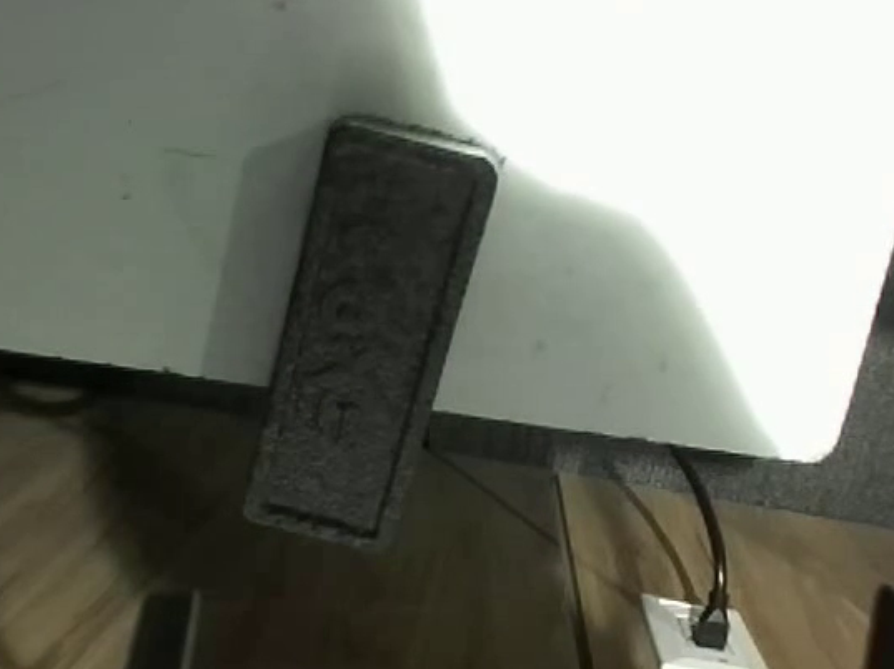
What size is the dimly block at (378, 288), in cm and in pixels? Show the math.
Actual size ≈ 12.9 cm
Endpoints: (317, 535), (418, 132)
Size in the image = √((418 - 317)² + (535 - 132)²) = 415 px
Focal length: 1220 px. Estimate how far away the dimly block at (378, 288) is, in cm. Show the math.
Distance = focal length · actual size / size in the image = 1220 · 12.9 / 415 = 37.9 cm
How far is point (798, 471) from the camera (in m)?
1.38
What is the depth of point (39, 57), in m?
0.38
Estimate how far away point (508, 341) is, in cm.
38.5
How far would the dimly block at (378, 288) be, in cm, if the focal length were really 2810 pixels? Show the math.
Distance = focal length · actual size / size in the image = 2810 · 12.9 / 415 = 87.3 cm
